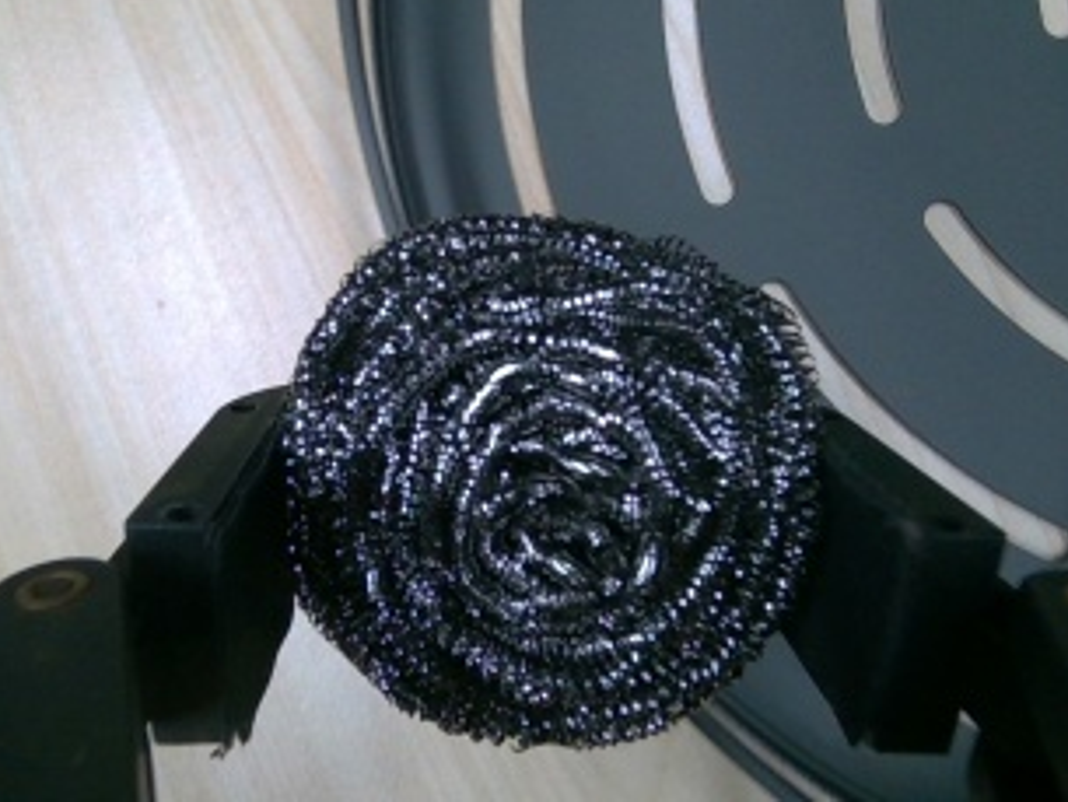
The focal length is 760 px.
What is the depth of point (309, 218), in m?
0.18
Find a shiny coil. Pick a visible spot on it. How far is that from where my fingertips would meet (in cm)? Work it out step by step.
Where the fingertips would meet: pixel (507, 425), depth ≈ 11.2 cm
Shiny coil: pixel (555, 425), depth ≈ 7.0 cm
Forward = object depth - fingertip depth = 7.0 - 11.2 = -4.2 cm
Right of the fingertips ≈ 0.1 cm
Down from the fingertips ≈ -0.2 cm
Total distance = sqrt(forward^2 + right^2 + down^2) = sqrt((-4.2)^2 + 0.1^2 + (-0.2)^2) = 4.2 cm
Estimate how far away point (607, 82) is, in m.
0.18
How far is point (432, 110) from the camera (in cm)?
18.0
